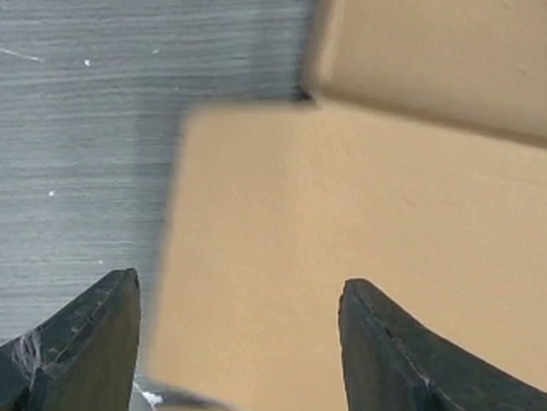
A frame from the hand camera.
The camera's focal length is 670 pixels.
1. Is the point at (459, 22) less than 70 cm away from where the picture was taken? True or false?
True
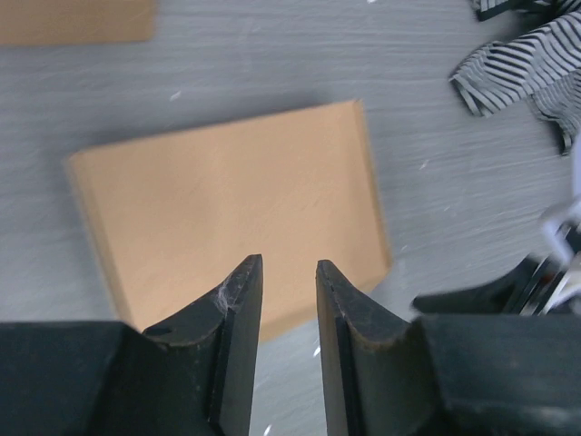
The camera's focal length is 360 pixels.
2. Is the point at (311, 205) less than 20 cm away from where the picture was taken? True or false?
False
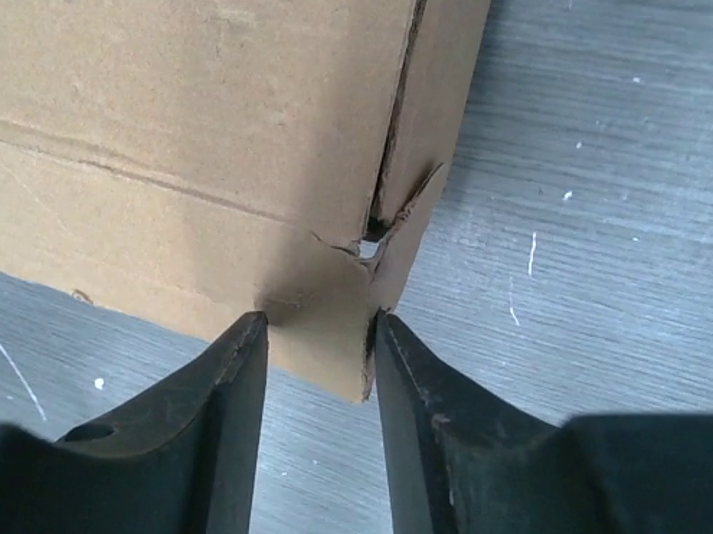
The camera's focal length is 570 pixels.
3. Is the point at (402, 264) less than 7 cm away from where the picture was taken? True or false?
False
